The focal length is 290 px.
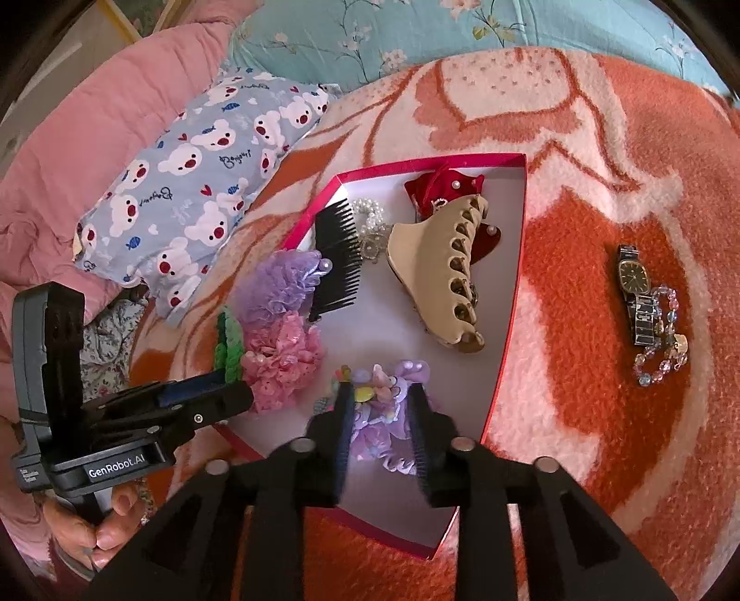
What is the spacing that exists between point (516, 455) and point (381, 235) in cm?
19.3

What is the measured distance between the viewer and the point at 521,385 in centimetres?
13.9

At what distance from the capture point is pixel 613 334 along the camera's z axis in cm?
13.1

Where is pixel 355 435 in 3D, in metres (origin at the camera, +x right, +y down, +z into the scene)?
(-0.010, 0.056, 0.128)

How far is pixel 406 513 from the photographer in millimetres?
119

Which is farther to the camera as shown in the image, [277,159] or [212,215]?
[277,159]

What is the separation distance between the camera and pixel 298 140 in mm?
473

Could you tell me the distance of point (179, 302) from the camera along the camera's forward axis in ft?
1.223

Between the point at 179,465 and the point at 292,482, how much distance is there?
203 millimetres

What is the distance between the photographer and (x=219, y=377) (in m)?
0.181

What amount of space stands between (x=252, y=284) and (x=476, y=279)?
0.555 ft

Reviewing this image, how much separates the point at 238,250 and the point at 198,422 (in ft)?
1.010

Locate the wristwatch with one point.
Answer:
[635, 291]

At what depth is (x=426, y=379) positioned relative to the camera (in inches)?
5.85

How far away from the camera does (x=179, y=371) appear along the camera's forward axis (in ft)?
0.961

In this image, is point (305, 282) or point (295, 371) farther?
point (305, 282)

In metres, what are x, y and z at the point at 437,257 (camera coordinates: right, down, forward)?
(0.036, -0.035, 0.162)
